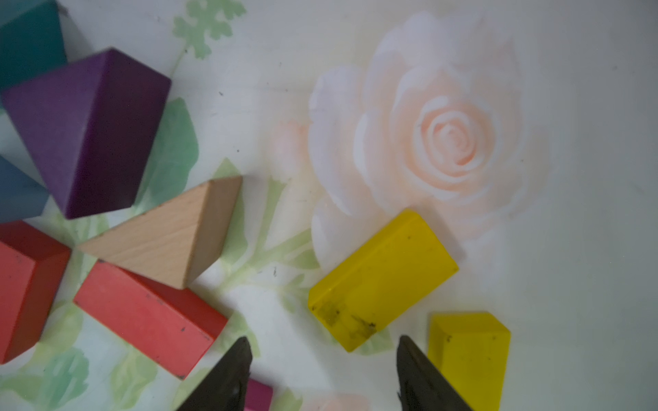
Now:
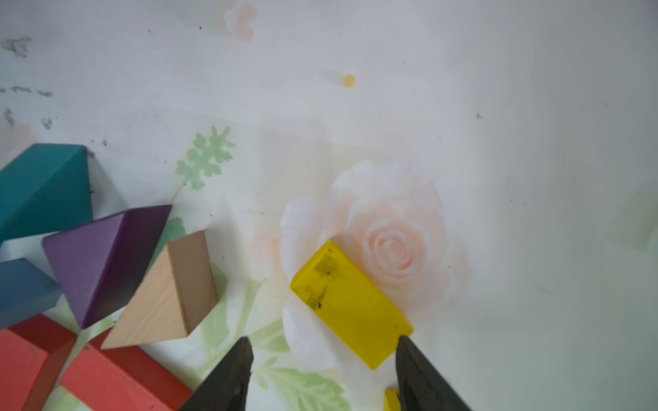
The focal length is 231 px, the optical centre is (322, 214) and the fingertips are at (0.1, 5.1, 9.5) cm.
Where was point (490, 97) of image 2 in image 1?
out of view
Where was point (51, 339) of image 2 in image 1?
[39, 249]
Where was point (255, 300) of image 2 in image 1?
[278, 206]
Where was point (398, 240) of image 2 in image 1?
[459, 125]
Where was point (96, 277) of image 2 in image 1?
[77, 145]
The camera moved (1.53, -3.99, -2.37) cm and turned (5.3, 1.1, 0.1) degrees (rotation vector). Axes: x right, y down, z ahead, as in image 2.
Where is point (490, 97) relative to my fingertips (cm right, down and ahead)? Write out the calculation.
Same point in image 1: out of view, so can't triangulate
Depth ~ 11.9 cm
Right of the camera ~ 8.7 cm
Down from the camera ~ -5.7 cm
From the fingertips = (right, down, depth) - fingertips = (8.7, -5.7, 11.9) - (0.1, 5.1, 9.5) = (8.6, -10.8, 2.4) cm
If I closed now, would that point be between the fingertips? no
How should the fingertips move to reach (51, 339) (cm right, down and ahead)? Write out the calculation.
Same point in image 1: (39, 249)
Lens distortion: small, but non-square pixels can throw off triangulation
Depth ~ 12.6 cm
Right of the camera ~ -14.9 cm
Down from the camera ~ 6.4 cm
From the fingertips = (right, down, depth) - fingertips = (-14.9, 6.4, 12.6) - (0.1, 5.1, 9.5) = (-15.0, 1.3, 3.1) cm
If I closed now, would that point be between the fingertips? no
